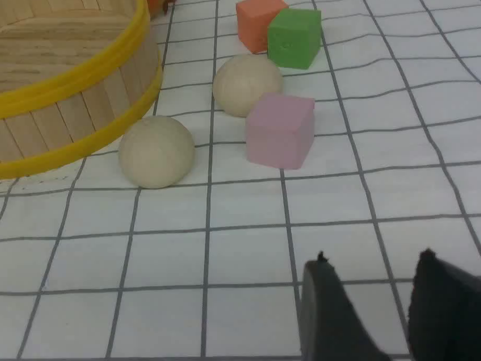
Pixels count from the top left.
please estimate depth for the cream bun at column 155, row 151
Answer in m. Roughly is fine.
0.31 m

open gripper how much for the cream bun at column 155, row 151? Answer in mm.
53 mm

